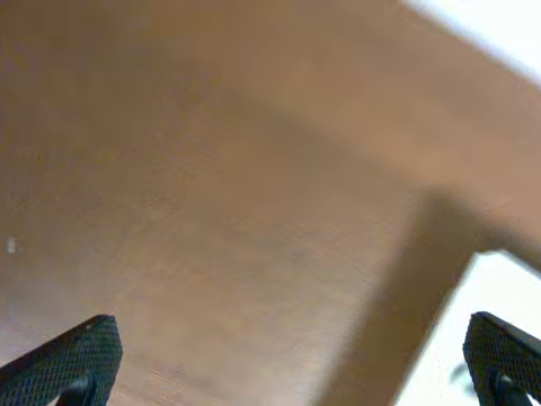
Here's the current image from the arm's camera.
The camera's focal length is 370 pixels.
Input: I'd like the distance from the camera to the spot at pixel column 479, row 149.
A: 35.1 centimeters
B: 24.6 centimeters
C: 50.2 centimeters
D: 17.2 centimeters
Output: A
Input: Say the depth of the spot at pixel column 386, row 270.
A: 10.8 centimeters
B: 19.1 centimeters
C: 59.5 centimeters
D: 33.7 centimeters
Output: D
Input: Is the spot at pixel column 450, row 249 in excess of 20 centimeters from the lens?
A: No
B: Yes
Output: B
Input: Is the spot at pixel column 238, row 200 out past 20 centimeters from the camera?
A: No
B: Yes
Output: B
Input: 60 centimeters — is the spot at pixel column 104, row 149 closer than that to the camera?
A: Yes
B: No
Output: A
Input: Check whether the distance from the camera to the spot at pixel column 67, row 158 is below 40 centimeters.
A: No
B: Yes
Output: B
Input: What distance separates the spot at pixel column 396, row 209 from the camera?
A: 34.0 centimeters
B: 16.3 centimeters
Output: A
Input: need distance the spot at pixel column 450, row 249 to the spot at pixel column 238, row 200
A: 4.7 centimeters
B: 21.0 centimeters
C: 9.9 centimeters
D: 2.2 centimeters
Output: B
